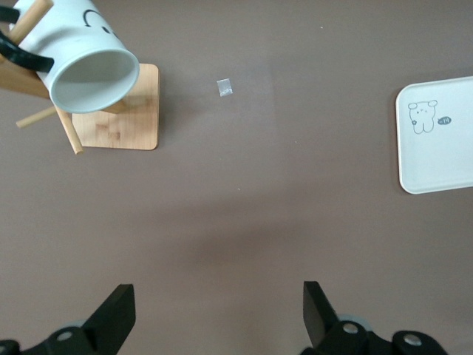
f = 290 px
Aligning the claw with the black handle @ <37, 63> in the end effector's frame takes 0.16m left and 0.15m up.
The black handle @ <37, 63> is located 0.24m from the end effector's fingertips.
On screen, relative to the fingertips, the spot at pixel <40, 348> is lower.
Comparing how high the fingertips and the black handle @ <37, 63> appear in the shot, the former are lower.
